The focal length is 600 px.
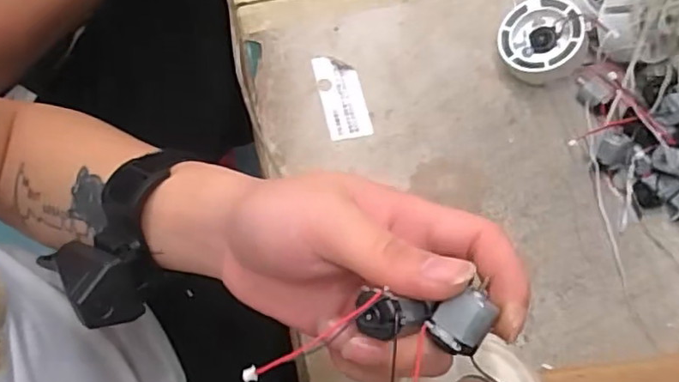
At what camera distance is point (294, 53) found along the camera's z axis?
1.432 ft

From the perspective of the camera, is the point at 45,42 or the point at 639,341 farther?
the point at 45,42

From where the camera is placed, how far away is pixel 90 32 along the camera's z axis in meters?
0.66

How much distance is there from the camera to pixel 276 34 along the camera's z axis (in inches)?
17.44

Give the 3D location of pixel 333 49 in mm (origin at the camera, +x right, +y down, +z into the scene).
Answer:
(-5, -105, 443)

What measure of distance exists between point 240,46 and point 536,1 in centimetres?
21.2

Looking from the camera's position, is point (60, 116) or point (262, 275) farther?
point (60, 116)

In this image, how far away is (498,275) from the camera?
0.741 ft

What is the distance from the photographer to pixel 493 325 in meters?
0.22

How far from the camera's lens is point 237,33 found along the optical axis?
0.45m

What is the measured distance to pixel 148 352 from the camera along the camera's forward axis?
452 mm

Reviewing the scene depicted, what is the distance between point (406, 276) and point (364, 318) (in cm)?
2.1

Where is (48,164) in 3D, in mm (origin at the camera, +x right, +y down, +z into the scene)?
(-178, -16, 352)

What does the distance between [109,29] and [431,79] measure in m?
0.42

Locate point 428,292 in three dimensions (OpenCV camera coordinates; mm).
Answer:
(31, 36, 218)

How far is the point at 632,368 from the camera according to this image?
35.0cm

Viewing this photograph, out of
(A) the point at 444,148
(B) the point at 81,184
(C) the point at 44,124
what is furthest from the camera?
(A) the point at 444,148

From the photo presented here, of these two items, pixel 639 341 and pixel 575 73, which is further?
pixel 575 73

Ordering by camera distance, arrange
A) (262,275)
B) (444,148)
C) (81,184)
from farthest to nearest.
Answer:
(444,148), (81,184), (262,275)

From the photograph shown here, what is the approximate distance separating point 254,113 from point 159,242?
0.476ft

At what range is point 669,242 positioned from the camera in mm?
388

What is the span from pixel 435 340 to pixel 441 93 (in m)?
0.25

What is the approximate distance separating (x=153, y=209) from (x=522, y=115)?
25.8 cm
